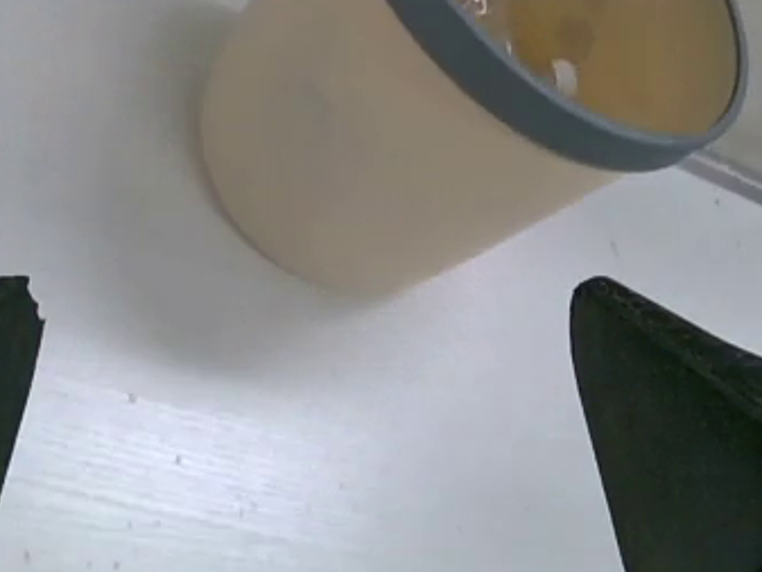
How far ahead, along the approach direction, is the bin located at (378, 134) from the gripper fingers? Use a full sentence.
The along-axis distance from the fingertips to the bin located at (378, 134) works out to 20.4 cm.
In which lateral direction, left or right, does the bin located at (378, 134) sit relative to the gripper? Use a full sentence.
In the photo, the bin located at (378, 134) is found to the right of the gripper.
